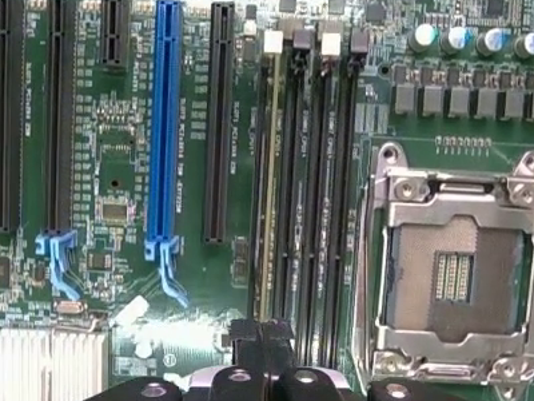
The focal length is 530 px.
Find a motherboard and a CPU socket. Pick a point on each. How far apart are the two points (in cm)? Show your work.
Motherboard: pixel (266, 110), depth ~ 20.4 cm
CPU socket: pixel (467, 237), depth ~ 20.5 cm
Gap in the image plane ~ 9.3 cm
Depth gap = 20.5 - 20.4 = 0.1 cm
Distance = sqrt(gap in the image plane**2 + depth gap**2) = sqrt(9.3**2 + 0.1**2) = 9.3 cm
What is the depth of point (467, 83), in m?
0.20
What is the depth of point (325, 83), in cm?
20.1
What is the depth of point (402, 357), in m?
0.21
